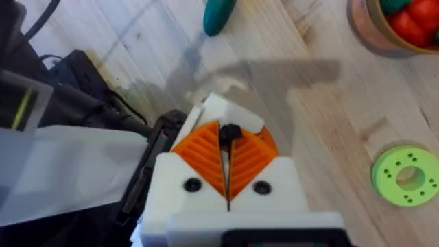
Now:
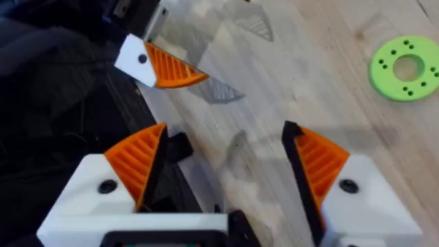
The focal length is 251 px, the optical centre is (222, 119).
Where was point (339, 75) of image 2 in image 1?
[343, 175]
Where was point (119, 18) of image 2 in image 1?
[131, 212]
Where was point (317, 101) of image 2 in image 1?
[322, 199]
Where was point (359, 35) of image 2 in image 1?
[364, 138]
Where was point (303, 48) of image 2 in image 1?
[309, 147]
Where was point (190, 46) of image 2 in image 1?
hidden
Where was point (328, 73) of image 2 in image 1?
[333, 173]
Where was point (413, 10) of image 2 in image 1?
[416, 118]
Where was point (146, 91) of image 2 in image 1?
hidden
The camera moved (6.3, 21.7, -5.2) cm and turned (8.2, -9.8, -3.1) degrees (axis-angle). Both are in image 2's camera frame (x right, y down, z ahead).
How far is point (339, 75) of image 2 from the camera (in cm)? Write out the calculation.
In image 1: (343, 175)
Lens distortion: small
Corrected for the turn = (343, 175) rotated by (-8.2, 9.8, 3.1) degrees = (404, 232)
Disparity in y = 232 − 75 = 157 px
Pixels from centre = 232 − 119 = 113 px
Depth = (focal length × move down − pixels from centre × move ahead) / disparity = (251 × 21.7 − 113 × (-5.2)) / 157 = (5446.7 − (-587.6)) / 157 = 6034.3 / 157 = 38.4 cm
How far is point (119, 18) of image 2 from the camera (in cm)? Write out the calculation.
In image 1: (131, 212)
Lens distortion: small
Corrected for the turn = (131, 212) rotated by (-8.2, 9.8, 3.1) degrees = (167, 246)
Disparity in y = 246 − 18 = 228 px
Pixels from centre = 246 − 119 = 127 px
Depth = (focal length × move down − pixels from centre × move ahead) / disparity = (251 × 21.7 − 127 × (-5.2)) / 228 = (5446.7 − (-660.4)) / 228 = 6107.1 / 228 = 26.8 cm
